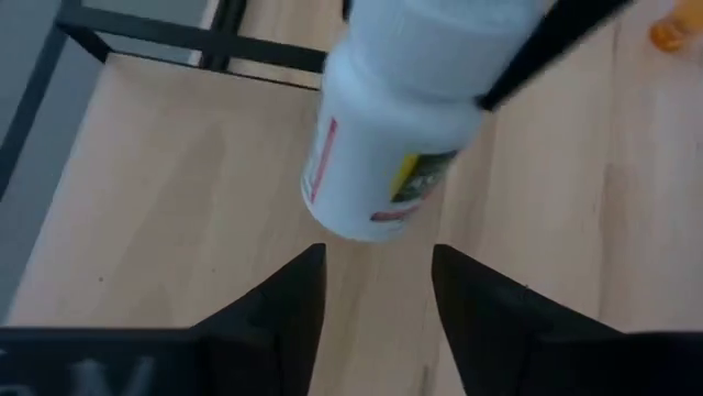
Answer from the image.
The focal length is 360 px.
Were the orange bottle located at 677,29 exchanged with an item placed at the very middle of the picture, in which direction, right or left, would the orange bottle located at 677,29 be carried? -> left
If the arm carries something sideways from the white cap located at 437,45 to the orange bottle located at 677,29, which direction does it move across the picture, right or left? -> right
